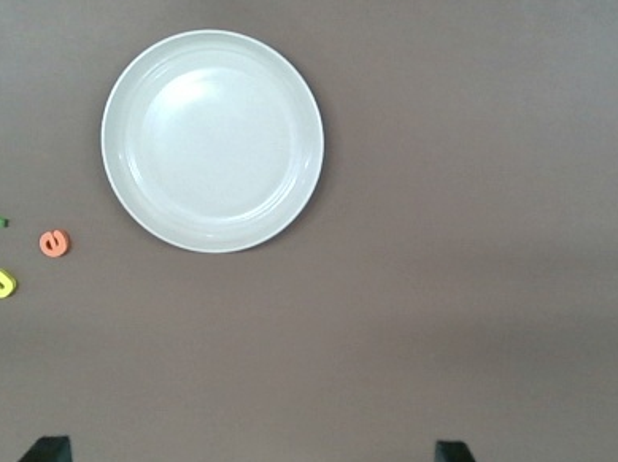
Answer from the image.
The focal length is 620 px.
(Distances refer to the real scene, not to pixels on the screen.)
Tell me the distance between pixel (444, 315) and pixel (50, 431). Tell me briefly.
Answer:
The straight-line distance between pixel (444, 315) and pixel (50, 431) is 16.5 in.
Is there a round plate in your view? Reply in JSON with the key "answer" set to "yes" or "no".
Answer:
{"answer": "yes"}
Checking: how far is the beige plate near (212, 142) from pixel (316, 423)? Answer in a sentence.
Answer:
From the beige plate near (212, 142) to pixel (316, 423) it is 11.9 in.
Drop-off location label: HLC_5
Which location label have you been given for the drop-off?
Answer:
HLC_5
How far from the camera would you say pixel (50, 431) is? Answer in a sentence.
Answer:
From the viewpoint of this photo, pixel (50, 431) is 24.7 in away.
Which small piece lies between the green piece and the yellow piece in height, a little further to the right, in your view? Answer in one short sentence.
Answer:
The small orange piece lies there, next to the green and yellow pieces.
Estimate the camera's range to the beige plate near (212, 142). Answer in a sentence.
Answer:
Along the camera's viewing axis, the beige plate near (212, 142) is 22.4 in out.
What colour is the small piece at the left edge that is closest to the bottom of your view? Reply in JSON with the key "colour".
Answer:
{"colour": "yellow"}
